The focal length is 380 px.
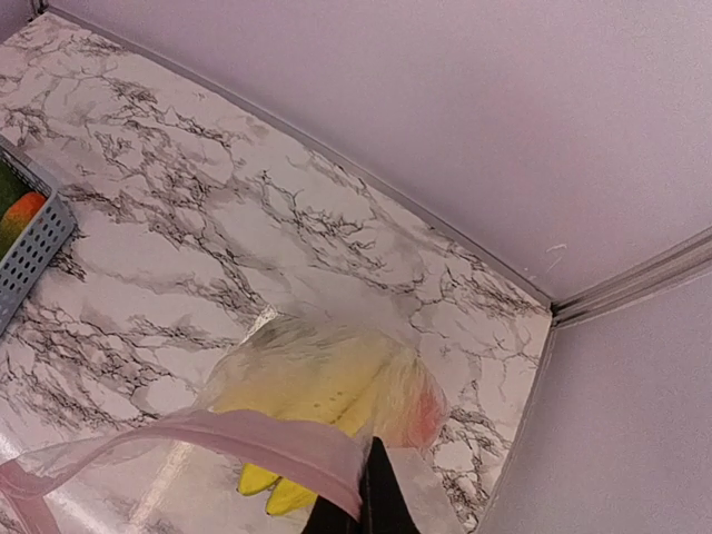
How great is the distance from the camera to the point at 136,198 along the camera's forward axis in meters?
0.421

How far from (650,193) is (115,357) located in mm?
610

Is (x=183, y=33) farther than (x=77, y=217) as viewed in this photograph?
Yes

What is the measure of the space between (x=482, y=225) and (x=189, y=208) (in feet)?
1.268

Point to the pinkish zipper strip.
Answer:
(223,427)

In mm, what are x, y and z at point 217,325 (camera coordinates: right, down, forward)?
(-140, 67, 397)

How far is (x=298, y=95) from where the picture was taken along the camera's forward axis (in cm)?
48.6

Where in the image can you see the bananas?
(323, 385)

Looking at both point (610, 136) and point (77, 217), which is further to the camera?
point (77, 217)

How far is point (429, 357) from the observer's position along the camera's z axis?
17.69 inches

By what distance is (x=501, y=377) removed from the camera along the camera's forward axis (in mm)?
465

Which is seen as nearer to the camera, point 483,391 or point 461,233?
point 483,391

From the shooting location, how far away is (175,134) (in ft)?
1.537

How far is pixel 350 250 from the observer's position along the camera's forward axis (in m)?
0.473

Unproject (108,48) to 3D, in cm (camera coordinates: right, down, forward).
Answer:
(-40.6, -36.7, 49.6)

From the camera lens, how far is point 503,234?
502 mm

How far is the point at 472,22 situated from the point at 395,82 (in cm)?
12.1

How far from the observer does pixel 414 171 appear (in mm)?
500

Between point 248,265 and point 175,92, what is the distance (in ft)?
0.982
